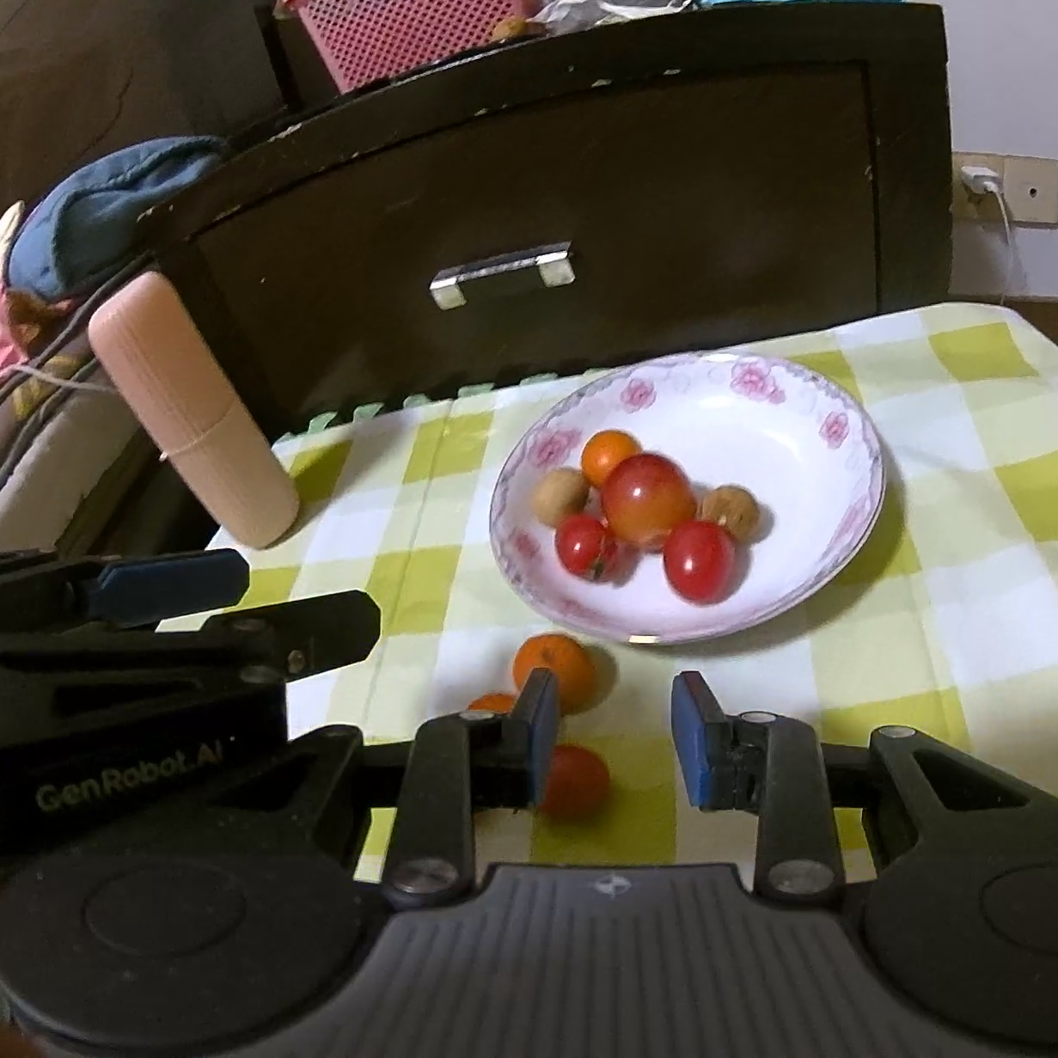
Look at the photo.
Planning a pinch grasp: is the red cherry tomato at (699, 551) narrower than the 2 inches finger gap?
yes
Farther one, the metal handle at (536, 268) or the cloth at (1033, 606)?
That's the metal handle.
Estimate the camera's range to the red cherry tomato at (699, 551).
Around 10.2 inches.
